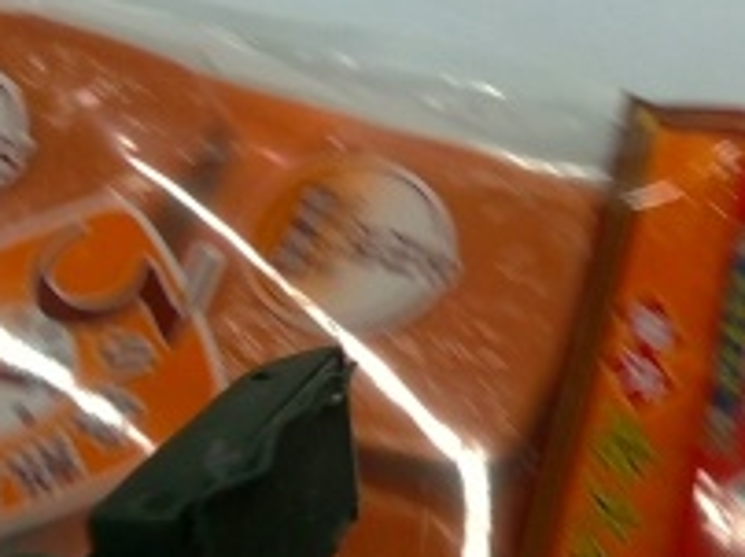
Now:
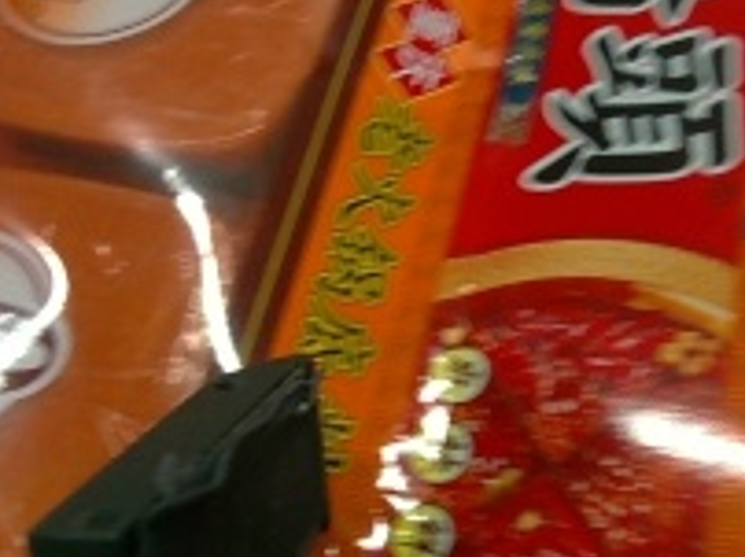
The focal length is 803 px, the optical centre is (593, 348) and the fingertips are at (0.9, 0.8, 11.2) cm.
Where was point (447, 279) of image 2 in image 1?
out of view
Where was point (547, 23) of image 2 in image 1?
out of view
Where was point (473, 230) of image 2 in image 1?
[689, 546]
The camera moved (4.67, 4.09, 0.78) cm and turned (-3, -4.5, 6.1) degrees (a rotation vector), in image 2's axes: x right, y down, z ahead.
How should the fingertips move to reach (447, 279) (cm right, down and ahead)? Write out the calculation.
In image 1: out of view, so can't triangulate
Depth by eye: about 11.9 cm
Right of the camera = (x - centre x) * depth / focal length = (447 - 593) * 11.9 / 803 = -2.2 cm
Down from the camera = (y - centre y) * depth / focal length = (279 - 348) * 11.9 / 803 = -1.0 cm
From the fingertips = (right, down, depth) - fingertips = (-2.2, -1.0, 11.9) - (0.9, 0.8, 11.2) = (-3.1, -1.8, 0.7) cm
Between the fingers? maybe
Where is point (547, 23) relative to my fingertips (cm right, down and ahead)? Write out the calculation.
In image 1: out of view, so can't triangulate
Depth by eye: about 13.4 cm
Right of the camera = (x - centre x) * depth / focal length = (547 - 593) * 13.4 / 803 = -0.8 cm
Down from the camera = (y - centre y) * depth / focal length = (23 - 348) * 13.4 / 803 = -5.4 cm
From the fingertips = (right, down, depth) - fingertips = (-0.8, -5.4, 13.4) - (0.9, 0.8, 11.2) = (-1.7, -6.2, 2.2) cm
Between the fingers? no
